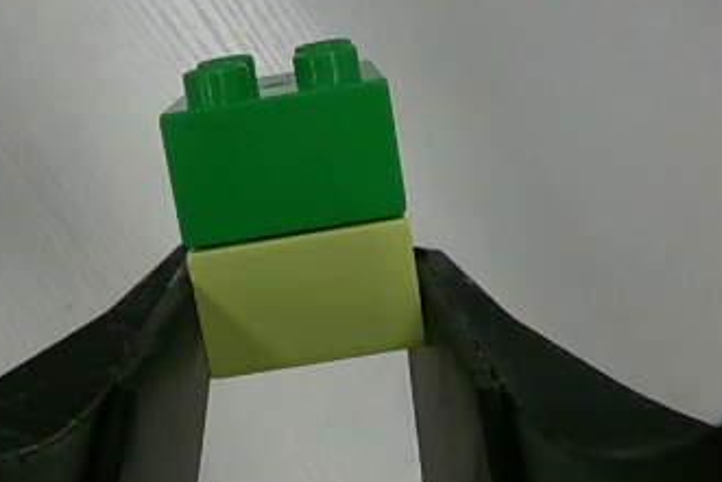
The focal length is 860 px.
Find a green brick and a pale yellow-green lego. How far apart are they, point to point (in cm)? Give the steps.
Green brick: at (289, 153), depth ≈ 11.7 cm
Pale yellow-green lego: at (328, 295), depth ≈ 12.1 cm
Offset in the image plane ≈ 2.1 cm
Depth offset = 12.1 − 11.7 = 0.4 cm
Straight-line distance = √(offset in the image plane² + depth offset²) = √(2.1² + 0.4²) = 2.1 cm
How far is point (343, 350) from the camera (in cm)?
12.3
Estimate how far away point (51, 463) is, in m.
0.061
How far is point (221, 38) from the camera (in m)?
0.366
